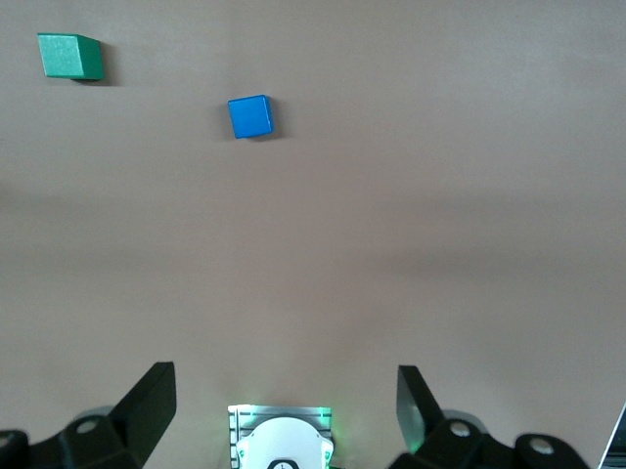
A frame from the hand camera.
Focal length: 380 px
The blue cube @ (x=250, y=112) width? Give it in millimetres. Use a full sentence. In reality, the blue cube @ (x=250, y=112) is 52mm wide.
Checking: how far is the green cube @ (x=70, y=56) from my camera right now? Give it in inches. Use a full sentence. From the viewpoint of this photo, the green cube @ (x=70, y=56) is 18.4in away.
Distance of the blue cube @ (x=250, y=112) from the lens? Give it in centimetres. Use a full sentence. Relative to the camera, the blue cube @ (x=250, y=112) sits at a depth of 49.7cm.
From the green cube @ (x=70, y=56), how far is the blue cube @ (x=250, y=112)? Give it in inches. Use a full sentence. From the green cube @ (x=70, y=56) to the blue cube @ (x=250, y=112) it is 9.1in.
